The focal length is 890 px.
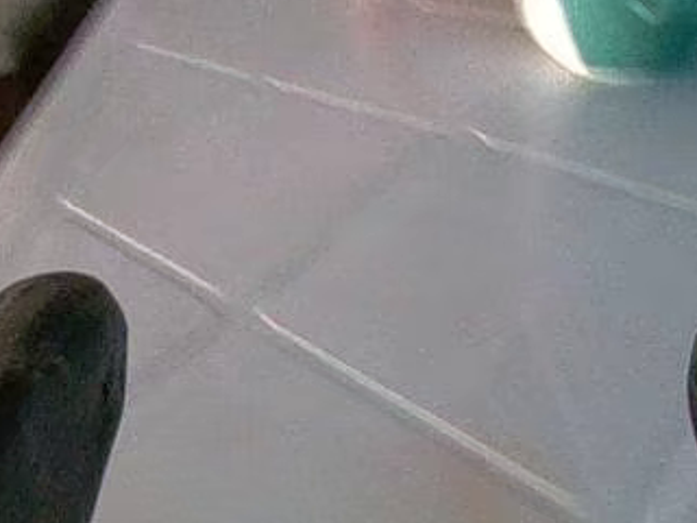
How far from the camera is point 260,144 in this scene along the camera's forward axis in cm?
30.1

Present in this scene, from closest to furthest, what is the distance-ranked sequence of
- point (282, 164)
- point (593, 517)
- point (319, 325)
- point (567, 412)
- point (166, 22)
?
point (593, 517) → point (567, 412) → point (319, 325) → point (282, 164) → point (166, 22)

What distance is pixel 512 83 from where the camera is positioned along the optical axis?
31.8 centimetres

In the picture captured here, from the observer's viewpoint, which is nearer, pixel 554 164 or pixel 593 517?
pixel 593 517

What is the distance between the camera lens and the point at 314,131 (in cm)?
30.4

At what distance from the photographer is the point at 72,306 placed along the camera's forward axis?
0.09 metres

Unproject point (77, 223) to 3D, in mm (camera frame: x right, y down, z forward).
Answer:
(-82, -11, 267)

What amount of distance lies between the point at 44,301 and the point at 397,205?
0.17 metres

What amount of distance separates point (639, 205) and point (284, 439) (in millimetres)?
120

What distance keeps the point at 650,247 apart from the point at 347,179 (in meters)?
0.09

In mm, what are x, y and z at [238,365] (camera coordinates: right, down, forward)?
(-24, 23, 197)

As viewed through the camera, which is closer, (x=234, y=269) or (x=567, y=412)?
(x=567, y=412)

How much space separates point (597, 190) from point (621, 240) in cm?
2.7

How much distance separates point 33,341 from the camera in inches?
3.24

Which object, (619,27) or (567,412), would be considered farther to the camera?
(619,27)

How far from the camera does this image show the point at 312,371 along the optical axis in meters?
0.19

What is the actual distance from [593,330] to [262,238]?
0.10 m

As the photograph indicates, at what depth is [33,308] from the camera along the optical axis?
0.290 feet

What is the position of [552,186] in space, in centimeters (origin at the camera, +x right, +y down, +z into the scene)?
(5.8, -2.1, 25.1)

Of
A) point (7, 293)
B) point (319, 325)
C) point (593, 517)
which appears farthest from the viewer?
point (319, 325)

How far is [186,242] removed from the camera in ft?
0.81

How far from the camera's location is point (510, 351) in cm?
19.0

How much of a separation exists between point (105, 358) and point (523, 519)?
86 mm
